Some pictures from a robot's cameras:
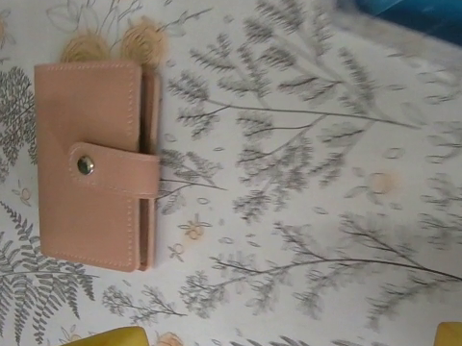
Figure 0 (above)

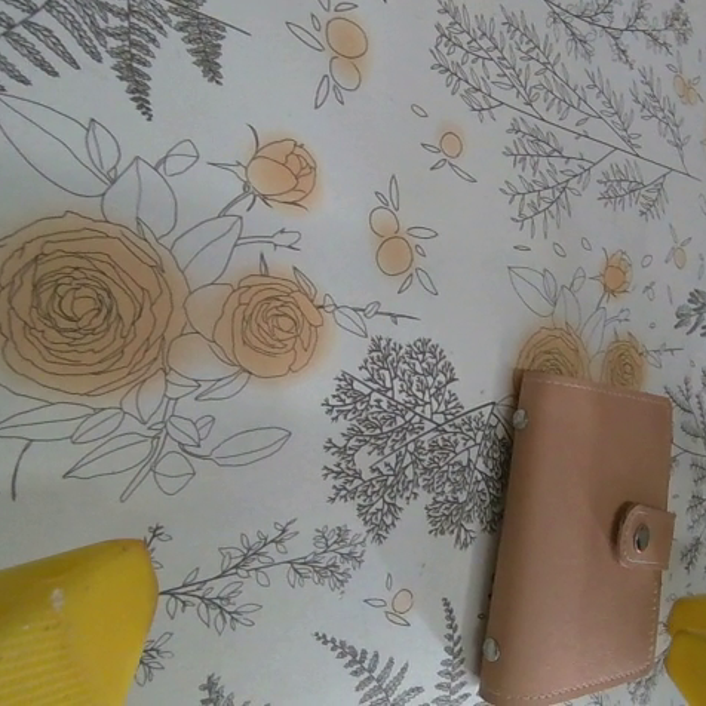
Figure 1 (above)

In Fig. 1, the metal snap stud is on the right.
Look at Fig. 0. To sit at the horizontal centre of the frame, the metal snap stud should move right.
